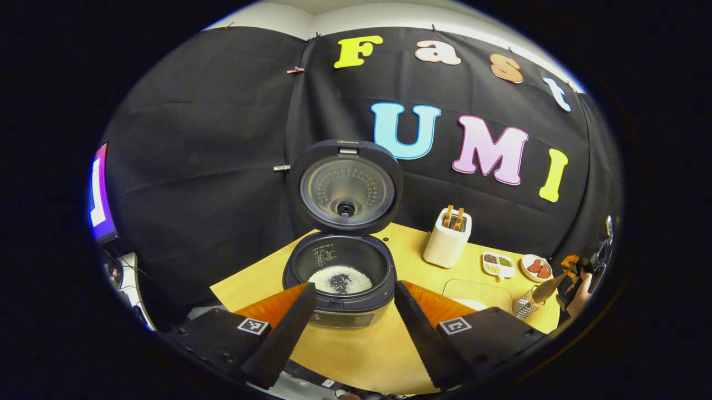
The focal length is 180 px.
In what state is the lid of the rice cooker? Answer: The lid of the rice cooker is open.
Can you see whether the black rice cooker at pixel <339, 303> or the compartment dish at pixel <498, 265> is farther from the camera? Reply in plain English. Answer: Between the black rice cooker at pixel <339, 303> and the compartment dish at pixel <498, 265>, the more distant from the lens is the compartment dish.
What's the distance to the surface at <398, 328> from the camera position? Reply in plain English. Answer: The depth of the surface at <398, 328> is 30.0 centimetres.
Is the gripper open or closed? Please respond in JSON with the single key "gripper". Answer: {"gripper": "open"}
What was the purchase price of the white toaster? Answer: The photo cannot show this.
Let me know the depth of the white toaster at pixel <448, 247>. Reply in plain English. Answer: The white toaster at pixel <448, 247> has a depth from the camera of 49.0 centimetres.
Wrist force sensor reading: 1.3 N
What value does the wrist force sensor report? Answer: The wrist force sensor reports 1.3 N.
